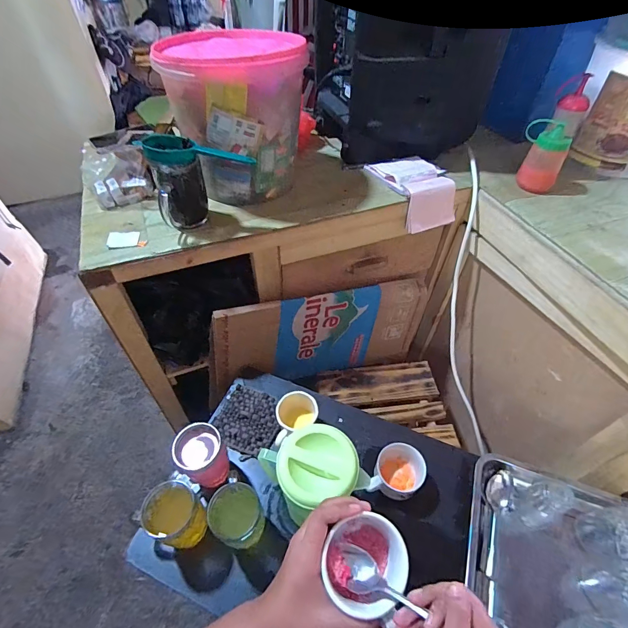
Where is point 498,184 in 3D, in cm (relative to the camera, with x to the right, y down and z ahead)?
(39.9, -27.8, 77.6)

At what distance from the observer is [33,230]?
2276 millimetres

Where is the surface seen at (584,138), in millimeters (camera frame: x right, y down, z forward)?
(600, -390, 799)

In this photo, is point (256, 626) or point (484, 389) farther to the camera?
point (484, 389)

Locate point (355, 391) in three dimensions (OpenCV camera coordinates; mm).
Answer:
(104, 194, 907)

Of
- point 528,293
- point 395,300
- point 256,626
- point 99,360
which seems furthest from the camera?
point 99,360

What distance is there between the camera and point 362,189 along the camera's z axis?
769mm

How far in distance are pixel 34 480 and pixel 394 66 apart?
1800 mm

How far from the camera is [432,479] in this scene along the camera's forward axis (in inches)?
25.98

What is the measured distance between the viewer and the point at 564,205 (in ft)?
2.421

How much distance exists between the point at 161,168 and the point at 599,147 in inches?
35.47

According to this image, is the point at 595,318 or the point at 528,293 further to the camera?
the point at 528,293

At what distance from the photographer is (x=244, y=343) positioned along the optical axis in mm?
775

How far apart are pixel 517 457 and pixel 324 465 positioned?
647mm

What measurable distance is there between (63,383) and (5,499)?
481 millimetres

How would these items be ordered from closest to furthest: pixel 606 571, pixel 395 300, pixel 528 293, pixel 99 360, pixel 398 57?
pixel 606 571 → pixel 398 57 → pixel 528 293 → pixel 395 300 → pixel 99 360

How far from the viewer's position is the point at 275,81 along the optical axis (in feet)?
1.889

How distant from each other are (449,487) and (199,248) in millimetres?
621

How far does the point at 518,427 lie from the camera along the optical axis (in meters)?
0.867

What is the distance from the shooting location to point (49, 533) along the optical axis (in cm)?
124.9

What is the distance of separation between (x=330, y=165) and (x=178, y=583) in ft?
2.795

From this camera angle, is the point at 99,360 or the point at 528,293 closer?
the point at 528,293

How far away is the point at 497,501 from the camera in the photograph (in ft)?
2.047
